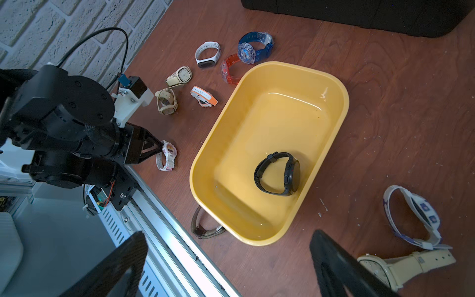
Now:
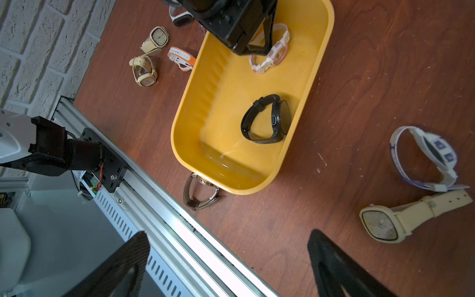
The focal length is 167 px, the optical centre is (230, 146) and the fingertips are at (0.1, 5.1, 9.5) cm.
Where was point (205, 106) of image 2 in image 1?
[223, 146]
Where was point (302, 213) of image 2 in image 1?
[303, 254]
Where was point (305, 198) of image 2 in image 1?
[306, 240]
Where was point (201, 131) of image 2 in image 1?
[216, 169]
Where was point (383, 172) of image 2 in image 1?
[378, 224]
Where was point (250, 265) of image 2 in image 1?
out of view
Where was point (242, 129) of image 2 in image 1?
[255, 177]
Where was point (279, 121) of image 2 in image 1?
[291, 180]
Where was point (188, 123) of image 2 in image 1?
[206, 160]
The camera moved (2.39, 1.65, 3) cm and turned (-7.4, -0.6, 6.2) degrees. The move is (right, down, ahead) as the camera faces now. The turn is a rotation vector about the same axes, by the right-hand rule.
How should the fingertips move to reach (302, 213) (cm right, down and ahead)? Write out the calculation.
In image 1: (303, 254)
Lens distortion: small
With the camera's turn undone = (303, 254) rotated by (7.4, 0.6, -6.2) degrees = (310, 218)
Shift in x = 310 - 302 = 8 px, too small to triangulate
Estimated depth ≈ 22.3 cm
Right of the camera ≈ 9.6 cm
Down from the camera ≈ 8.4 cm
From the fingertips = (right, down, depth) - fingertips = (9.6, 8.4, 22.3) - (0.1, 5.1, 9.5) = (9.5, 3.3, 12.8) cm
Between the fingers? no
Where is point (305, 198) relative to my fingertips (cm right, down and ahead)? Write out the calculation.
In image 1: (306, 240)
Lens distortion: small
With the camera's turn undone = (306, 240) rotated by (7.4, 0.6, -6.2) degrees = (312, 206)
Shift in y = 206 - 198 = 8 px, too small to triangulate
Estimated depth ≈ 22.4 cm
Right of the camera ≈ 10.0 cm
Down from the camera ≈ 6.6 cm
From the fingertips = (right, down, depth) - fingertips = (10.0, 6.6, 22.4) - (0.1, 5.1, 9.5) = (9.9, 1.5, 12.9) cm
Between the fingers? no
